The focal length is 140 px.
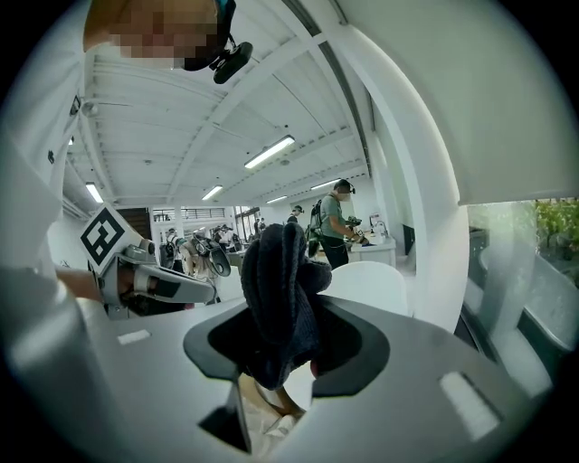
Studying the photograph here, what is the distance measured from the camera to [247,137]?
216.7 cm

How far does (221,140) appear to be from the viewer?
2074 mm

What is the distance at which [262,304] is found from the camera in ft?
0.264

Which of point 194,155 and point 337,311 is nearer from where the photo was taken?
point 337,311

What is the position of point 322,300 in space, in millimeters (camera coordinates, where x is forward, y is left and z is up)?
(91, -23, -51)

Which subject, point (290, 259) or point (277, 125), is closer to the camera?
point (290, 259)

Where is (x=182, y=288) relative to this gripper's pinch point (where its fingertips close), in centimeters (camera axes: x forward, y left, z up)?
(3.2, 12.9, -2.1)

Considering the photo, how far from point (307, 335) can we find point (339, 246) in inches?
70.18

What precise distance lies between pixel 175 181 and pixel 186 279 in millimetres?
3977

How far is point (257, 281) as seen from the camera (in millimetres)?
82

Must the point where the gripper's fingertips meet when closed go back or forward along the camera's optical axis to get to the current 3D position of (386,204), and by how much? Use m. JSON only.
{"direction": "forward", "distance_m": 1.784}

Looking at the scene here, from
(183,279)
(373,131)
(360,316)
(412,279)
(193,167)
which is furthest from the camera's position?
(193,167)

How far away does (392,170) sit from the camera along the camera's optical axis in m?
1.553

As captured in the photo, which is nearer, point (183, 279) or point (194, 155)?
point (183, 279)

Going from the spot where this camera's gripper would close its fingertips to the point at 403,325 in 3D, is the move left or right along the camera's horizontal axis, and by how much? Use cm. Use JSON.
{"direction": "right", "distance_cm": 6.5}

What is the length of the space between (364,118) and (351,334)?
2.650 meters

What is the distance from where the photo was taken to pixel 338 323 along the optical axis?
0.232 ft

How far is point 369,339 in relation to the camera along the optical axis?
0.049 meters

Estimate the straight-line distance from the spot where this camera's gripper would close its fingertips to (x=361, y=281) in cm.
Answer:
138.4

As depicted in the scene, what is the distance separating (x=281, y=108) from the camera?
1658mm

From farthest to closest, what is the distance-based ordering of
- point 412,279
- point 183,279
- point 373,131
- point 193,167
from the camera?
point 193,167
point 373,131
point 412,279
point 183,279

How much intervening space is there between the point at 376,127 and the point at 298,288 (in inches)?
101.37

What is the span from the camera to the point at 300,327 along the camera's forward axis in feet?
0.244

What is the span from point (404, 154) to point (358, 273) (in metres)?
1.128

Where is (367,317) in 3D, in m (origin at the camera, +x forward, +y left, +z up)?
(0.065, -0.045, -0.051)

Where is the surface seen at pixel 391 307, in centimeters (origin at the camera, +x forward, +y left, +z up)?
(83.6, -78.1, -60.2)

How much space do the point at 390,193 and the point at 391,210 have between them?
25.7 centimetres
